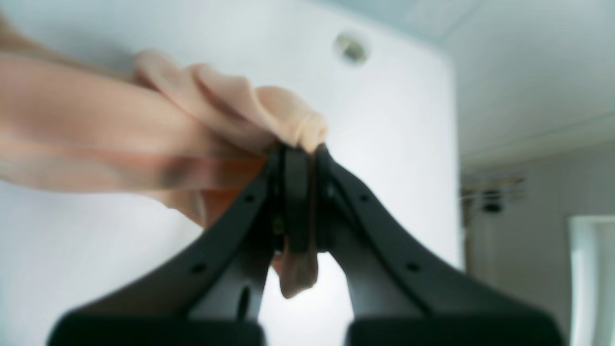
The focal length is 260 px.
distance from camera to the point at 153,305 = 5 centimetres.
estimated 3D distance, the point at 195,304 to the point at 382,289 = 4 centimetres.
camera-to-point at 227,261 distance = 6 centimetres.
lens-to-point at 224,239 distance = 7 centimetres.
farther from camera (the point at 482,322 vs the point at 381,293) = The point at 381,293.
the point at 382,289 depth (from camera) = 6 centimetres.
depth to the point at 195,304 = 5 centimetres.
